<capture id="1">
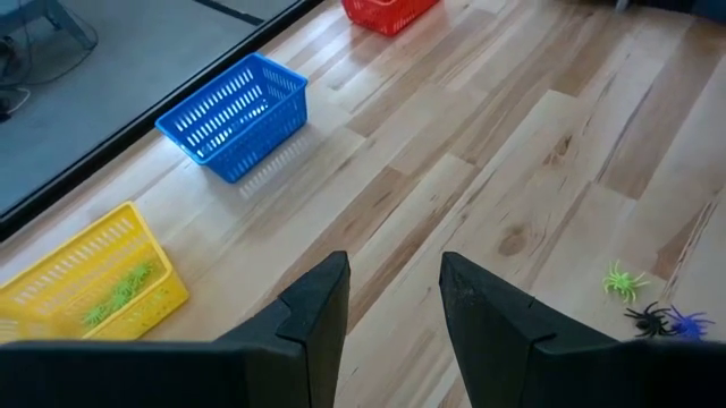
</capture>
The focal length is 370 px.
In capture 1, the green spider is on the right.
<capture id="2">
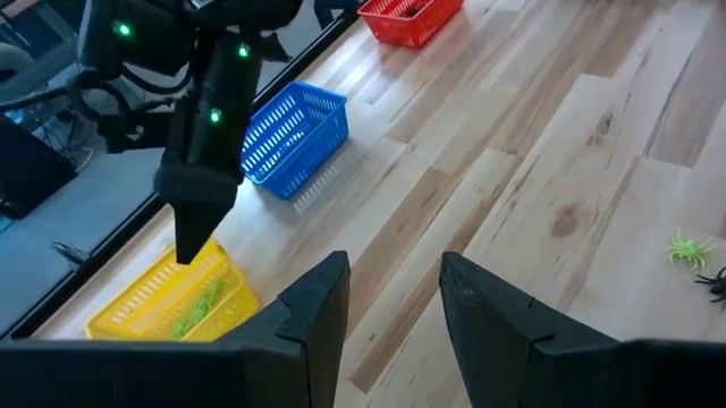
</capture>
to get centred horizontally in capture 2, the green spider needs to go left.
